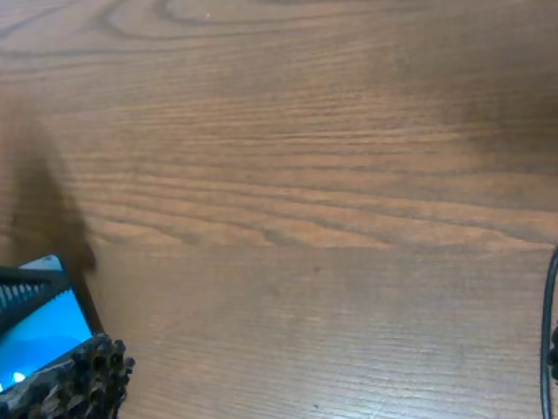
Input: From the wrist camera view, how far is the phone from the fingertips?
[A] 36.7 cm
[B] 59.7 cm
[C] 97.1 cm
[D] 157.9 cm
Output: [A] 36.7 cm
